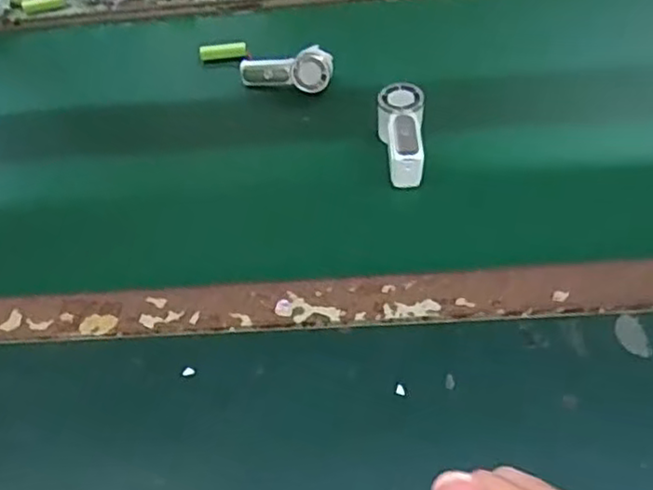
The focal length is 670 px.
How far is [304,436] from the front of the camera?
44.4 cm

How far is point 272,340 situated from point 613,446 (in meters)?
0.238

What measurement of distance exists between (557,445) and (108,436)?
11.73 inches

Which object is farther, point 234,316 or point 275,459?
point 234,316

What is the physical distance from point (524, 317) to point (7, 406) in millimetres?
377

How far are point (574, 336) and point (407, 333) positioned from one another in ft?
0.380

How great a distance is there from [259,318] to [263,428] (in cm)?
8.6

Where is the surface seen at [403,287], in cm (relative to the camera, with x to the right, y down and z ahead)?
(5.8, 3.2, 50.8)

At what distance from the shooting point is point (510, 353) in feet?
1.546

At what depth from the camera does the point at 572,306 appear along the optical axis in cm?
49.2

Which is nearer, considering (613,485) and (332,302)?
(613,485)

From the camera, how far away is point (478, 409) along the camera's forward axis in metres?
0.449

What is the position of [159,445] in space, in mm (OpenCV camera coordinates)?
(-113, 135, 445)

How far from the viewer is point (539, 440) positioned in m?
0.437

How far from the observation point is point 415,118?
0.582 m

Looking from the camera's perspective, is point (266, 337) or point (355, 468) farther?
point (266, 337)

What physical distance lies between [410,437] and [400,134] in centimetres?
26.1

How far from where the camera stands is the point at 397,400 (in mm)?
456

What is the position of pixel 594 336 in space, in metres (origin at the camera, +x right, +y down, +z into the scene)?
(0.188, 0.064, 0.477)

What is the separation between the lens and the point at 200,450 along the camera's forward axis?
0.442 metres

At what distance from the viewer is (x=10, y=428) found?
1.493 feet
